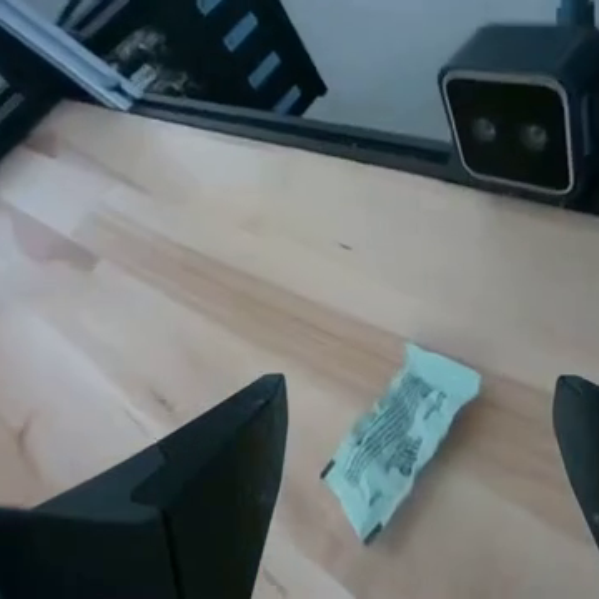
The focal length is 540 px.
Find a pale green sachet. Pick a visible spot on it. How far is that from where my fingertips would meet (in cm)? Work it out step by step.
Where the fingertips would meet: at (424, 398), depth ~ 11.0 cm
Pale green sachet: at (390, 446), depth ~ 16.1 cm
Forward = object depth - fingertip depth = 16.1 - 11.0 = 5.1 cm
Right of the fingertips ~ -0.5 cm
Down from the fingertips ~ 2.4 cm
Distance = sqrt(forward**2 + right**2 + down**2) = sqrt(5.1**2 + (-0.5)**2 + 2.4**2) = 5.7 cm
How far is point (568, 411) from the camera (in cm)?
10.1
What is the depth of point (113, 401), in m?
0.228
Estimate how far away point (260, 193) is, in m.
0.267
